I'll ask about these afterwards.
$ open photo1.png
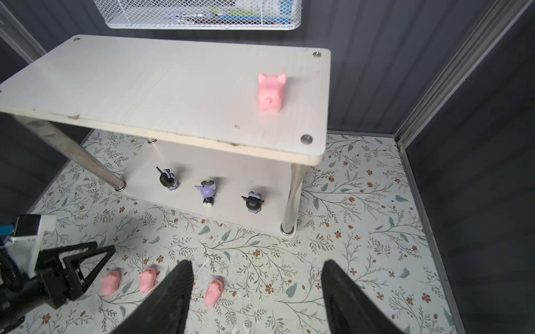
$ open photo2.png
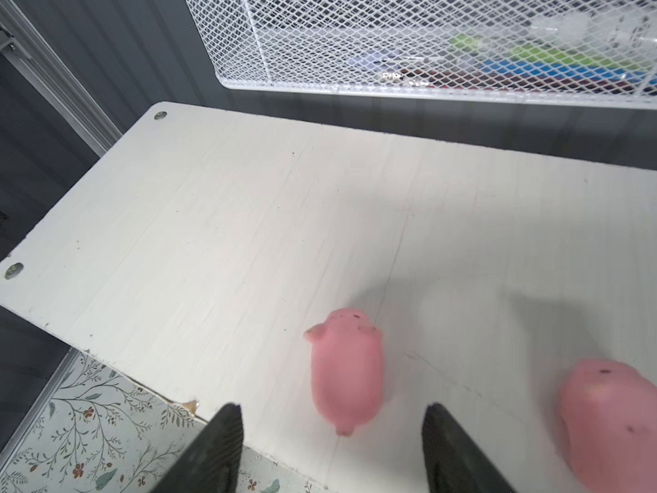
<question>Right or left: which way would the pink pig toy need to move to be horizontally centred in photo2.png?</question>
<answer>left</answer>
